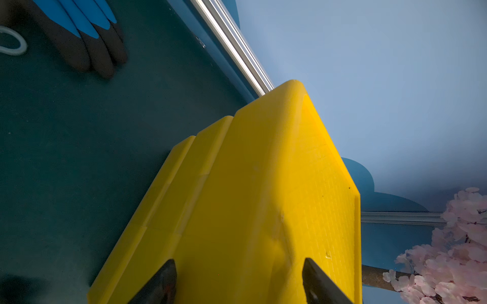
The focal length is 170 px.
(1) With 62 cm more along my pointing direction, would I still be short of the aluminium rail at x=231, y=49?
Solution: No.
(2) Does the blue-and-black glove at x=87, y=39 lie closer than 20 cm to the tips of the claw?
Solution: No.
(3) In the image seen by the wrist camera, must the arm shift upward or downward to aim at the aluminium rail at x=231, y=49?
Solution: Up.
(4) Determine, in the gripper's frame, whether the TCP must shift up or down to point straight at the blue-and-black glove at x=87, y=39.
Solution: Up.
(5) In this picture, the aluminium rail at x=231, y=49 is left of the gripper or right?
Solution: Left.
